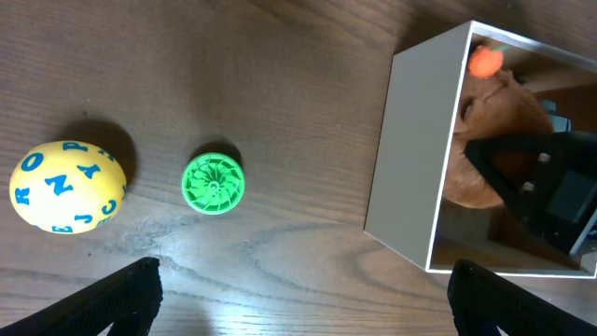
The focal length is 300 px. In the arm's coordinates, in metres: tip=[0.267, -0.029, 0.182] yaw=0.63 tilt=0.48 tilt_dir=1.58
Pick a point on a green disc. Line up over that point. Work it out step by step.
Green disc: at (212, 183)
Going straight down, the gripper lands at: (241, 194)
Gap right in the picture ≈ -0.025 m
Gap up in the picture ≈ 0.010 m
Picture right, in the arm's axes = (cos(yaw), sin(yaw)) = (cos(0.63), sin(0.63)) = (0.808, 0.589)
Picture up, in the arm's axes = (-sin(yaw), cos(yaw)) = (-0.589, 0.808)
Move = gap right × picture right + gap up × picture up = -0.025 × (0.808, 0.589) + 0.010 × (-0.589, 0.808) = (-0.026, -0.007) m
New position = tip + move = (0.267, -0.029) + (-0.026, -0.007) = (0.241, -0.036) m
Distance to move = √((-0.026)² + (-0.007)²) = 0.027 m
Already lined up (within 0.02 m)? 0.027 ≥ 0.02, so no
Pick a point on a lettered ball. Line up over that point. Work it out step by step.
Lettered ball: at (67, 178)
Going straight down, the gripper lands at: (241, 194)
Gap right in the picture ≈ -0.113 m
Gap up in the picture ≈ 0.020 m
Picture right, in the arm's axes = (cos(yaw), sin(yaw)) = (cos(0.63), sin(0.63)) = (0.808, 0.589)
Picture up, in the arm's axes = (-sin(yaw), cos(yaw)) = (-0.589, 0.808)
Move = gap right × picture right + gap up × picture up = -0.113 × (0.808, 0.589) + 0.020 × (-0.589, 0.808) = (-0.103, -0.050) m
New position = tip + move = (0.267, -0.029) + (-0.103, -0.050) = (0.164, -0.079) m
Distance to move = √((-0.103)² + (-0.050)²) = 0.114 m
Already lined up (within 0.02 m)? 0.114 ≥ 0.02, so no
